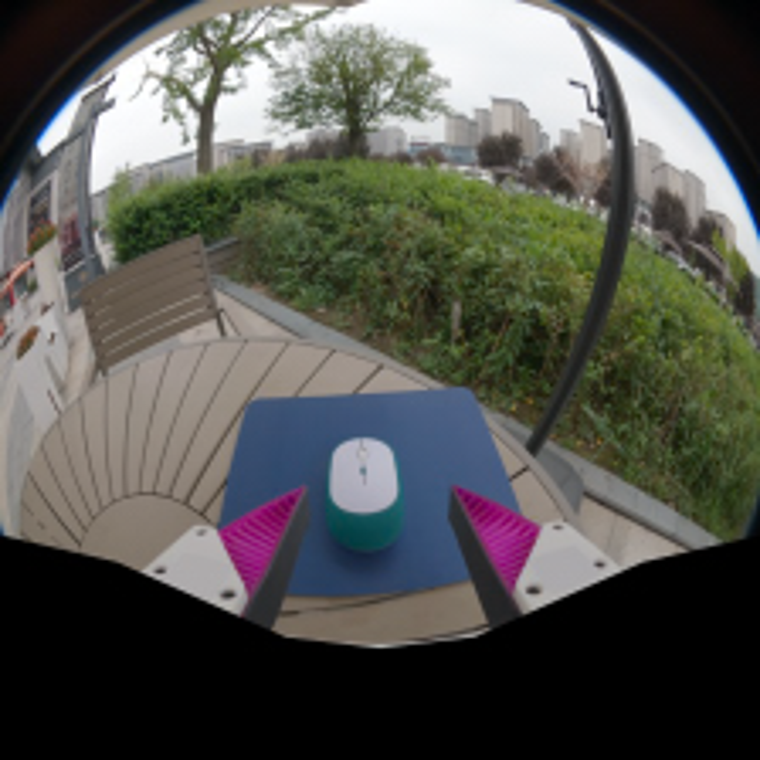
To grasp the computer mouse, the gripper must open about 47 mm.
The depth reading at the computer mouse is 185 mm.
